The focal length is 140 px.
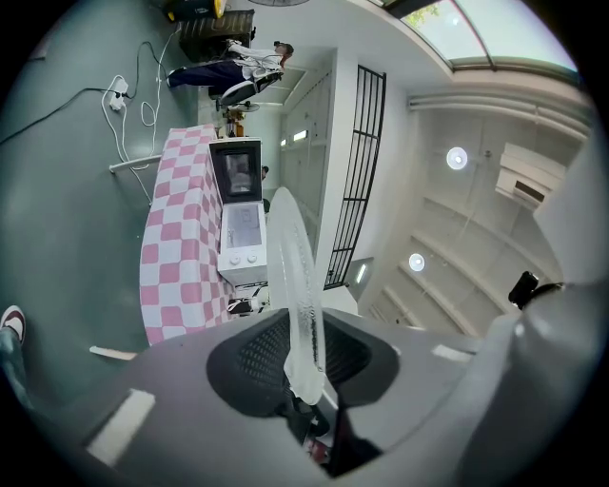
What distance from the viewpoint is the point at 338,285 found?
4.758 meters

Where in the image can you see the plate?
[296, 276]

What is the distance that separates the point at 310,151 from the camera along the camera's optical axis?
3.173m

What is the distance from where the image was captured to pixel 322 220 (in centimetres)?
309.9

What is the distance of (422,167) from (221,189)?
498.8 cm

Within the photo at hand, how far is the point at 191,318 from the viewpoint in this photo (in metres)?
0.353

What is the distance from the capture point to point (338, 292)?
4.416 metres

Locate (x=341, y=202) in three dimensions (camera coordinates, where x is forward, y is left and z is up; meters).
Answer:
(2.964, -0.831, 0.873)

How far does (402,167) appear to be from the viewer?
3.052 metres

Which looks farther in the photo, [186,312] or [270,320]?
[186,312]

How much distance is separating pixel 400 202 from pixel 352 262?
7.608ft

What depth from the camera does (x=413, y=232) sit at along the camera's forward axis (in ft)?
13.303

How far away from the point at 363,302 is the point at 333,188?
453.1 centimetres

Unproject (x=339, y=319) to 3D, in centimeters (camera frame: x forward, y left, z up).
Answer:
(9.0, -2.5, -5.3)

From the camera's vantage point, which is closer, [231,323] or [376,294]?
[231,323]

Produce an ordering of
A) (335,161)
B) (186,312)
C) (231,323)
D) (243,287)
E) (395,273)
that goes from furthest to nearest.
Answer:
(395,273) > (335,161) > (243,287) > (186,312) > (231,323)

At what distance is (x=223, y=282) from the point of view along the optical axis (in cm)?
67.5

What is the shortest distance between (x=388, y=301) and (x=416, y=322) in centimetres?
122.3
